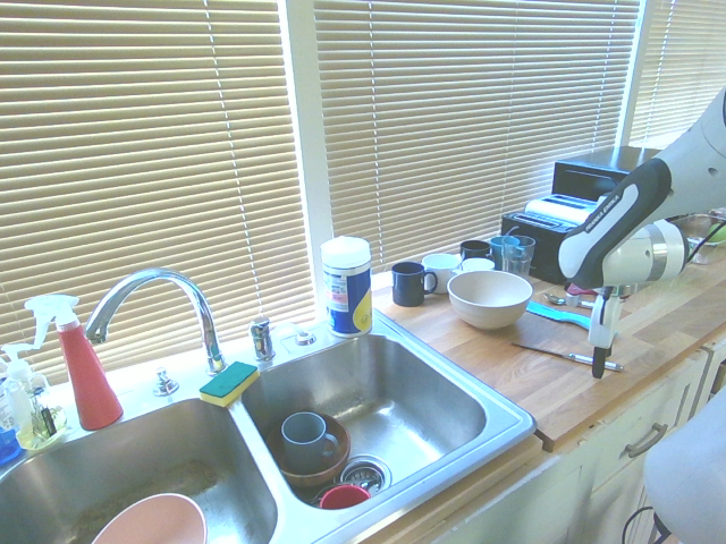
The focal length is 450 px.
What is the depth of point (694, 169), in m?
0.493
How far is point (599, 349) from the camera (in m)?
0.816
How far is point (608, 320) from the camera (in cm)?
75.1
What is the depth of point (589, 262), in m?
0.654
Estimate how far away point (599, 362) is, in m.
0.830
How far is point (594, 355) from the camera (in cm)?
82.7
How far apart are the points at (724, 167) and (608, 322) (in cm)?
34.5
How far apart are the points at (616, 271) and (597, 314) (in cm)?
12.3
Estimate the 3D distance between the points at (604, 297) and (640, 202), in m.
0.252
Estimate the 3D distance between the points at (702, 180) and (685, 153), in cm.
3.6
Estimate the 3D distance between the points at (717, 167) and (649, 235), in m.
0.203
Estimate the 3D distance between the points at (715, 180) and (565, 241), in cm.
23.5
